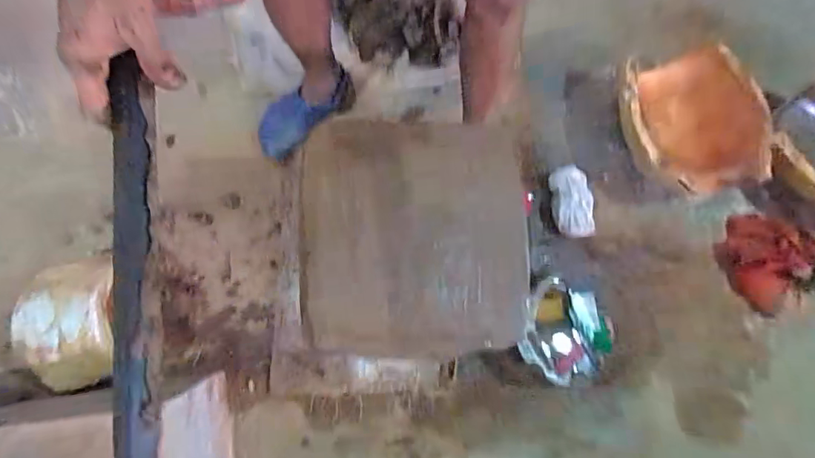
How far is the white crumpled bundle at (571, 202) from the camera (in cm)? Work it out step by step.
Endpoints: (567, 165), (577, 239)
Real size ≈ 17.5 cm
Size in pixels = √((577 - 567)² + (239 - 165)²) = 75 px
Focal length ≈ 460 px
Depth = focal length × real size / size in pixels = 460 × 17.5 / 75 = 107.3 cm
